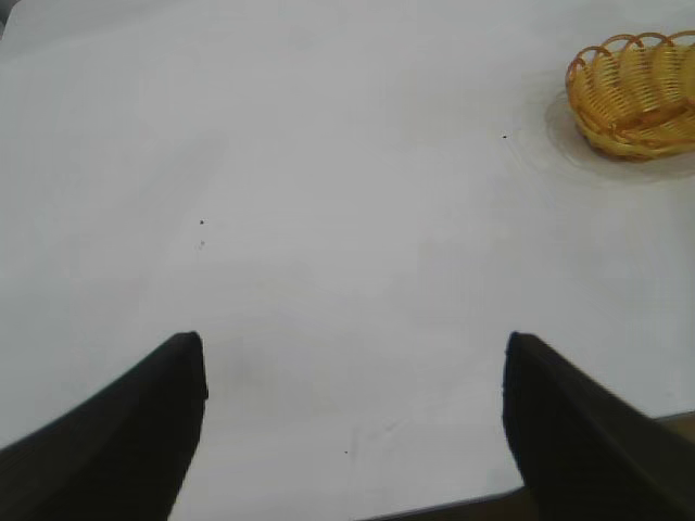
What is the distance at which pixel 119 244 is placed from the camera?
1.377 ft

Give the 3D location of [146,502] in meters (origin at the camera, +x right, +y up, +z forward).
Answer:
(-0.035, -0.042, 0.094)

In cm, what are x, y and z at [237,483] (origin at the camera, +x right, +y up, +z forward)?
(-6.7, -13.6, 32.3)

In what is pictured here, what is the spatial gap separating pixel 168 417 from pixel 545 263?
1.117 feet

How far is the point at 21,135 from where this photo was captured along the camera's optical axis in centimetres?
49.1

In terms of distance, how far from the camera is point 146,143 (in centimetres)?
47.9

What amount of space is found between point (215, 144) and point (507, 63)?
0.28 m

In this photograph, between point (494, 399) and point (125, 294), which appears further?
point (125, 294)

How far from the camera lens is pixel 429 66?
524mm

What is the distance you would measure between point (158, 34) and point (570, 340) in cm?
47.8

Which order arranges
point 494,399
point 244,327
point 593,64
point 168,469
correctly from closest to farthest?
point 168,469, point 494,399, point 244,327, point 593,64

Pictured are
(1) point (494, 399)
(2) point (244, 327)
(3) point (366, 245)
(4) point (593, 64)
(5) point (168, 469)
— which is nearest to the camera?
(5) point (168, 469)

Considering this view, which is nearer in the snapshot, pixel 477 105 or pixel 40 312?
pixel 40 312

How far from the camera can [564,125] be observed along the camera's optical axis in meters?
0.47

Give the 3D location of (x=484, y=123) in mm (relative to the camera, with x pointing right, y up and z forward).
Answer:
(111, 105, 480)

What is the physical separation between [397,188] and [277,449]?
0.705 ft

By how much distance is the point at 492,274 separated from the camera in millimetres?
394

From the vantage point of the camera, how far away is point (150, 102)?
509 mm

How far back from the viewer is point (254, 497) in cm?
31.9

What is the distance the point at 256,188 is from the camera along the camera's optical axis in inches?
17.61

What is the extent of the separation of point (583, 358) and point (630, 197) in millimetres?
144

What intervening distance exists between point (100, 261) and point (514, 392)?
36.9 cm

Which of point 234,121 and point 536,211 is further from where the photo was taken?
point 234,121
